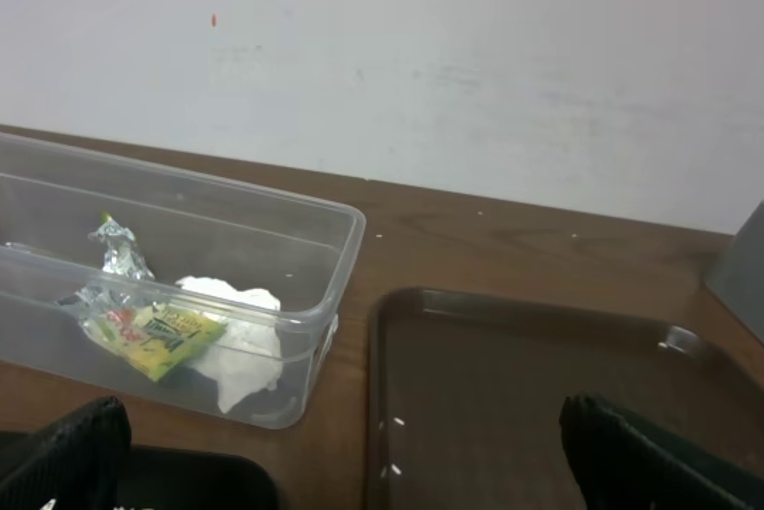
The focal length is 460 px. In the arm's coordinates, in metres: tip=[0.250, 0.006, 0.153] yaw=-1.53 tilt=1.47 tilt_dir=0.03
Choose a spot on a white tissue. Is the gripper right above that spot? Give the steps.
White tissue: pixel (238, 333)
Going straight down, the gripper lands: below the image
Error right in the image ≈ -0.042 m
Error up in the image ≈ 0.111 m
Image right, in the arm's axes = (cos(yaw), sin(yaw)) = (cos(-1.53), sin(-1.53)) = (0.041, -0.999)
Image up, in the arm's axes = (-sin(yaw), cos(yaw)) = (0.999, 0.041)
Move = error right × image right + error up × image up = -0.042 × (0.041, -0.999) + 0.111 × (0.999, 0.041) = (0.109, 0.047) m
Goal = tip + move = (0.250, 0.006) + (0.109, 0.047) = (0.359, 0.053) m
Length of the move = √(0.109² + 0.047²) = 0.119 m
Lined up (within 0.02 m)? 0.119 ≥ 0.02, so no
